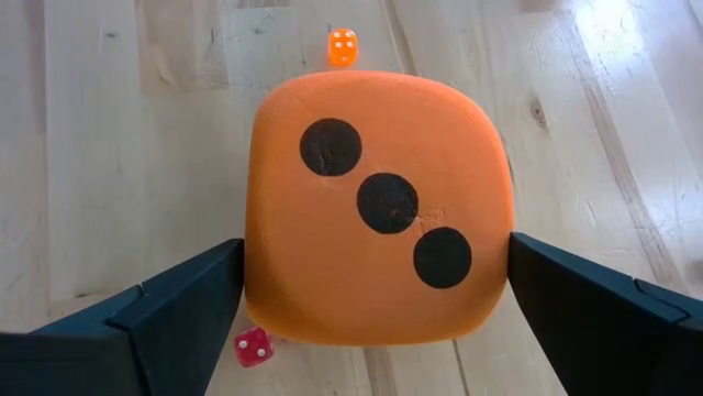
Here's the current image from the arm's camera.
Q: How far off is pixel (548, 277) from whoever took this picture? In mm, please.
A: around 88 millimeters
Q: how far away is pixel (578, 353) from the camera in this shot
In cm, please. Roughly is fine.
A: around 8 centimeters
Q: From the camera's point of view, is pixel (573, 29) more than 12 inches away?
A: no
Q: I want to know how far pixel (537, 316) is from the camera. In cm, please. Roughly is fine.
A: around 9 centimeters
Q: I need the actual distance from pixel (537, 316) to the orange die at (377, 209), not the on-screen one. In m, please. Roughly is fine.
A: around 0.05 meters
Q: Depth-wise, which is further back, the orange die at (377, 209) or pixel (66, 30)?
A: pixel (66, 30)
